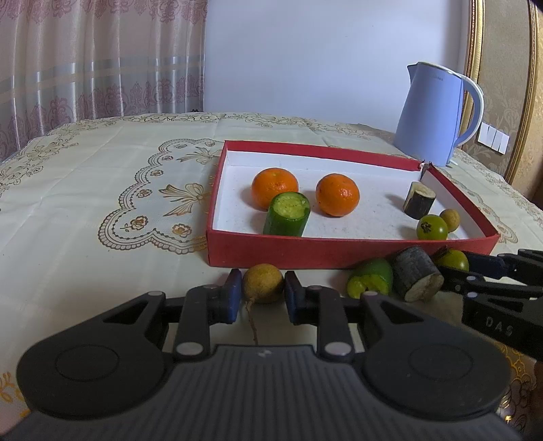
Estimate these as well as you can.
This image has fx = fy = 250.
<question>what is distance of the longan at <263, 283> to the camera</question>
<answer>5.7 in.</answer>
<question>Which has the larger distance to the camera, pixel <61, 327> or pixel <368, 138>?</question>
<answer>Pixel <368, 138>.</answer>
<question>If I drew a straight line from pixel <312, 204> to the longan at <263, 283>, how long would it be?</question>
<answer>5.6 in.</answer>
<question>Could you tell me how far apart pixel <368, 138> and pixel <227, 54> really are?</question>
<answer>36.5 in.</answer>
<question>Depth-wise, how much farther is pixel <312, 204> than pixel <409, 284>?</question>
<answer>4.4 in.</answer>
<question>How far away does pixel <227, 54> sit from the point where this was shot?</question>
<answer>42.7 in.</answer>
